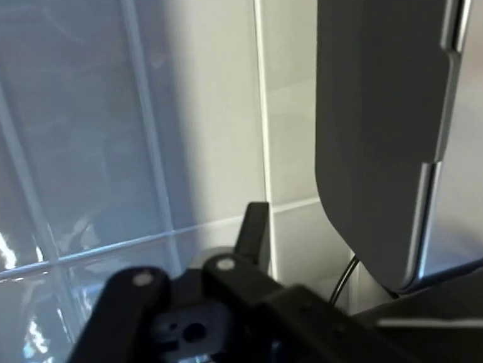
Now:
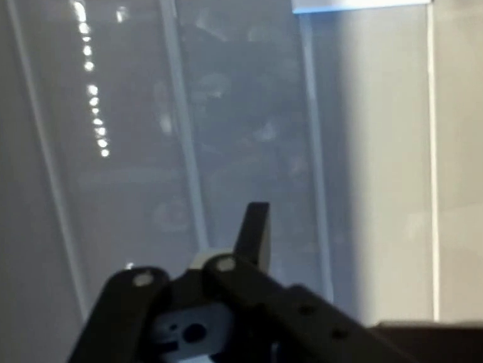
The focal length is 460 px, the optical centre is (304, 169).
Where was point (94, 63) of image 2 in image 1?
out of view
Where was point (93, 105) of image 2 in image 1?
out of view
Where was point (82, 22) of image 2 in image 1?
out of view
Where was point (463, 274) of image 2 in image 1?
[292, 136]
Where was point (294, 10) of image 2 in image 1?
out of view
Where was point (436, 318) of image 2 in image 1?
[268, 178]
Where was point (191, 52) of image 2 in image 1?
out of view
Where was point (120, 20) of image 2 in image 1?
out of view
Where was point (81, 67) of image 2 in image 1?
out of view
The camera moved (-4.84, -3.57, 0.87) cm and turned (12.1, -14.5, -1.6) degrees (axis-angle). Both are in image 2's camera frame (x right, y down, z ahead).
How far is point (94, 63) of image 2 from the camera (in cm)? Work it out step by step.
In image 1: out of view, so can't triangulate
Estimated depth ≈ 35.0 cm
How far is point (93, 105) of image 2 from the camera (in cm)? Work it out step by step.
In image 1: out of view, so can't triangulate
Estimated depth ≈ 35.6 cm
